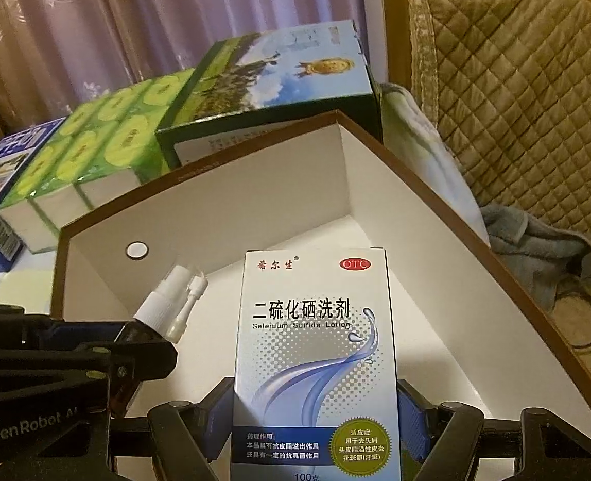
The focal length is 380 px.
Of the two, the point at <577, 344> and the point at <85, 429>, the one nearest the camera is the point at <85, 429>.
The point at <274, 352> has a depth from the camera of 12.9 centimetres.
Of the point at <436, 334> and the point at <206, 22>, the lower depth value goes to the point at <436, 334>.
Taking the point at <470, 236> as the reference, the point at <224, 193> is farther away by 11.8 centimetres.
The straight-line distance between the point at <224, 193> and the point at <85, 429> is 24.8 centimetres.
